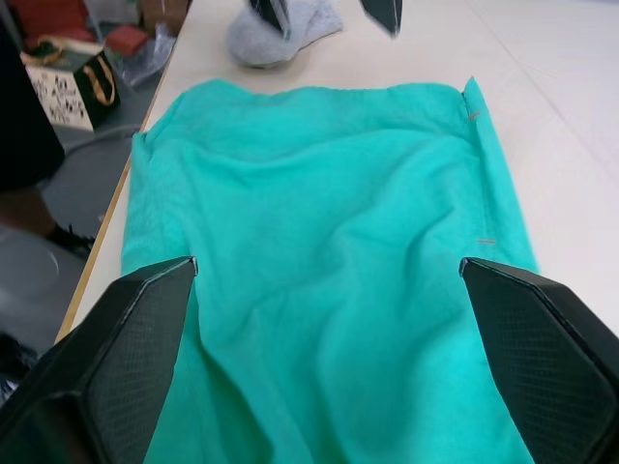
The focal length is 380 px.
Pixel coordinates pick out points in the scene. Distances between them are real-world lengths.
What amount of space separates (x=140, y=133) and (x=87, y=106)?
0.996 m

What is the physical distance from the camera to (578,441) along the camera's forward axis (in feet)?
0.197

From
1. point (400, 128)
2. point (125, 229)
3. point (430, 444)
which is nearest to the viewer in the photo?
point (430, 444)

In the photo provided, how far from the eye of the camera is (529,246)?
219mm

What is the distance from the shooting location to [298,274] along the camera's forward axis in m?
0.198

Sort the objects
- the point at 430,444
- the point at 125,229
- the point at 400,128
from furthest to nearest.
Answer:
the point at 400,128
the point at 125,229
the point at 430,444

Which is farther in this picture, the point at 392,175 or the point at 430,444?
the point at 392,175

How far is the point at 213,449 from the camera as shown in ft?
0.466

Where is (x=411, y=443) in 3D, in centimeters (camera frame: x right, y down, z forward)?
(3.9, 8.2, 14.4)

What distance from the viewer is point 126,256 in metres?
0.192

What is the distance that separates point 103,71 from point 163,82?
92.4 centimetres

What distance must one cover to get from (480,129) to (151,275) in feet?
0.887

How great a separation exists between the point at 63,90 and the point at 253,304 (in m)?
1.140

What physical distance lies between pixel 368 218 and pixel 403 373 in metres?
0.090

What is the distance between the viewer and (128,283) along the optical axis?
7.3cm

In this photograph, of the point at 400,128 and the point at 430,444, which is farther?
the point at 400,128

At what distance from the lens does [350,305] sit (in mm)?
184

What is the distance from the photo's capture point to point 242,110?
10.88 inches

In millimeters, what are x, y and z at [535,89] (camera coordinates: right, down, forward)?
(227, -143, 375)

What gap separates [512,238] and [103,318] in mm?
218

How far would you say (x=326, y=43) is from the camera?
40.2 cm

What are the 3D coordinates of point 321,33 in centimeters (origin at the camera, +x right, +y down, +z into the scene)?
(1.2, -21.7, 41.1)

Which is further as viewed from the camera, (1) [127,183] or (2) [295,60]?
(2) [295,60]
